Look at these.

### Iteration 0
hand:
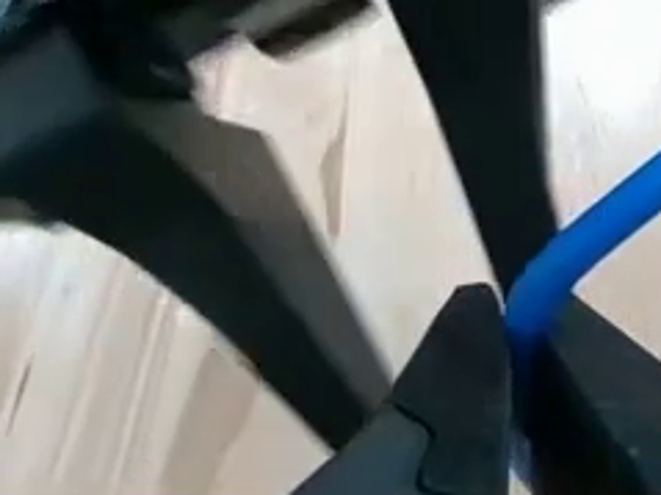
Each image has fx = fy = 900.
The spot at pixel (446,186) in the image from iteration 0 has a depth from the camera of 0.254 m.

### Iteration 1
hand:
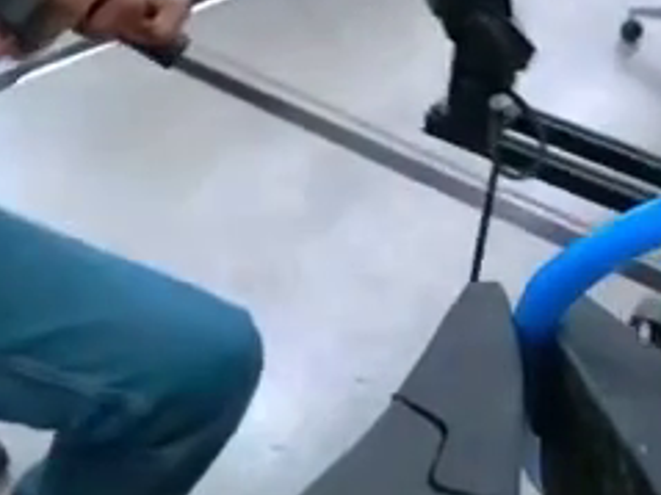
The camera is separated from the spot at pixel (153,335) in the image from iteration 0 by 0.249 m.

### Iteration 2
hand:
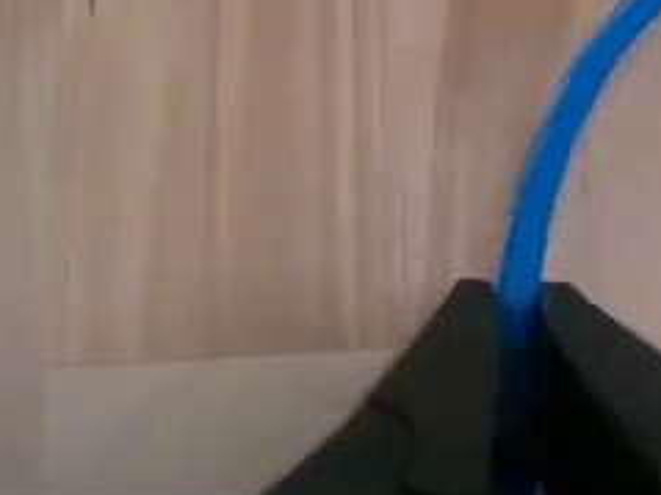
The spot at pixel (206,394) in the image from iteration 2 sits 0.103 m from the camera.

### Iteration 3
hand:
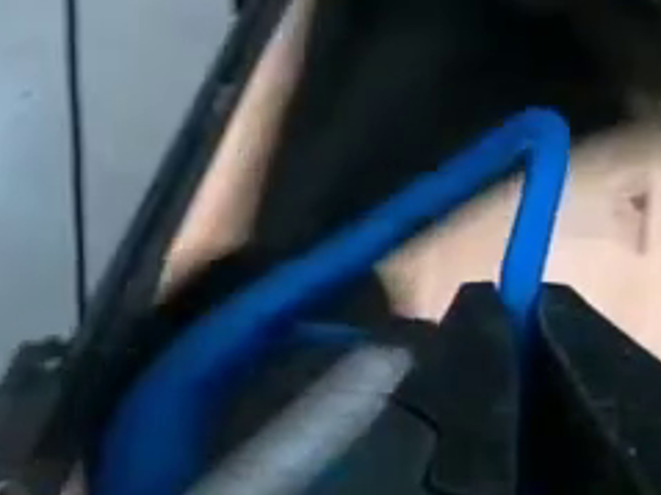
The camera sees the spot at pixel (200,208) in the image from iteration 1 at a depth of 1.984 m.

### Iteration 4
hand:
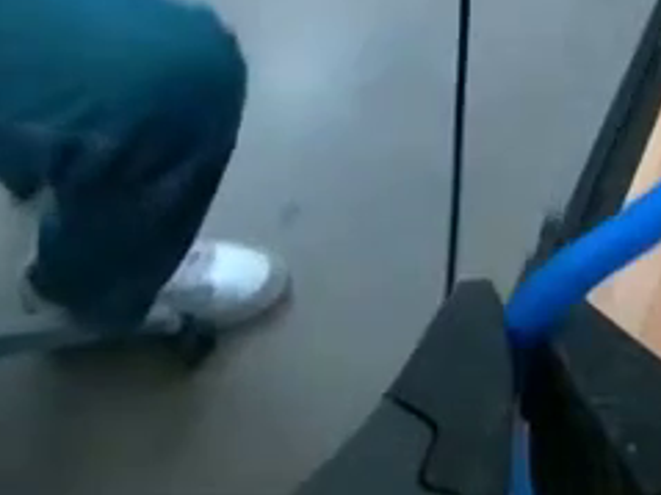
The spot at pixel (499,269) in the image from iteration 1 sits 1.823 m from the camera.
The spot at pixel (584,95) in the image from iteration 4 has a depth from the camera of 1.277 m.
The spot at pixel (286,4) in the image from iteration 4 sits 1.477 m from the camera.
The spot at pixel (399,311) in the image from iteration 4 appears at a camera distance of 1.169 m.
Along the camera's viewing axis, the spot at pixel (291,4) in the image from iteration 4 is 1.475 m out.
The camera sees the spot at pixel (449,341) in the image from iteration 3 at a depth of 0.086 m.
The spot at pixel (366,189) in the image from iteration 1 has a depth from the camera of 2.041 m.
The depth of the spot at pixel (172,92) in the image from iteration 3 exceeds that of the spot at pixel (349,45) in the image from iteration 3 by 1.248 m.
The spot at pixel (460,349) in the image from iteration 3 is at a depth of 0.084 m.
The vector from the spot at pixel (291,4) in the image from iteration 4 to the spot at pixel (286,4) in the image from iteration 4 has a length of 0.009 m.
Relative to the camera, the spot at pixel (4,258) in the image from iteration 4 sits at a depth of 1.275 m.
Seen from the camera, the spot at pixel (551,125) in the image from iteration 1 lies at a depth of 0.756 m.
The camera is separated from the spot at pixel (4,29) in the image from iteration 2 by 0.111 m.
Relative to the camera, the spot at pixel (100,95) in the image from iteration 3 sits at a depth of 1.392 m.
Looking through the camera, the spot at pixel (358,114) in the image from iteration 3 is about 0.147 m away.
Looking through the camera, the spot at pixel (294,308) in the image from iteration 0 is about 0.130 m away.
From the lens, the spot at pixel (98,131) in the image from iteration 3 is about 1.352 m away.
